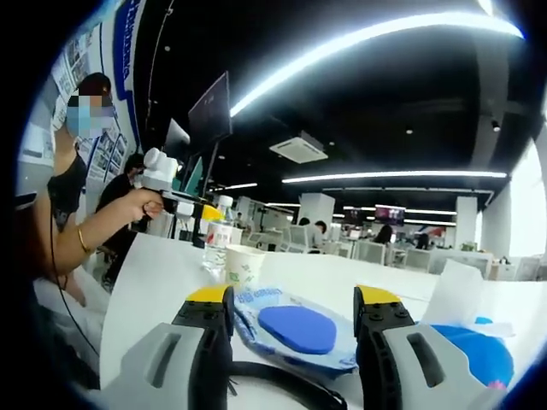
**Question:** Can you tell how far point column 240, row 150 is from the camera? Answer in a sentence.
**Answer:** The camera sees point column 240, row 150 at a depth of 4.56 metres.

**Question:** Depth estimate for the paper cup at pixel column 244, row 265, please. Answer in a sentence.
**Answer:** From the viewpoint of this photo, the paper cup at pixel column 244, row 265 is 0.28 metres away.

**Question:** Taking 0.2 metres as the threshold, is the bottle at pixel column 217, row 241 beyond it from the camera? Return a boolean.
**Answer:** True

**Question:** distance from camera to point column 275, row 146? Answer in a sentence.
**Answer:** Relative to the camera, point column 275, row 146 sits at a depth of 3.71 metres.

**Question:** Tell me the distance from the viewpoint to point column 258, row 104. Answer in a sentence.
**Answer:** Measured from the camera, point column 258, row 104 is 2.77 metres away.

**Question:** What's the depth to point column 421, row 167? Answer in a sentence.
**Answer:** In camera coordinates, point column 421, row 167 has a depth of 3.26 metres.

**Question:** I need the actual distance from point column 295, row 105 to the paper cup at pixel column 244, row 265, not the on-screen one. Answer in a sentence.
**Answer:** The distance separating point column 295, row 105 and the paper cup at pixel column 244, row 265 is roughly 2.97 metres.

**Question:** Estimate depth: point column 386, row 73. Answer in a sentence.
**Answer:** The distance from the camera to point column 386, row 73 is 1.56 metres.

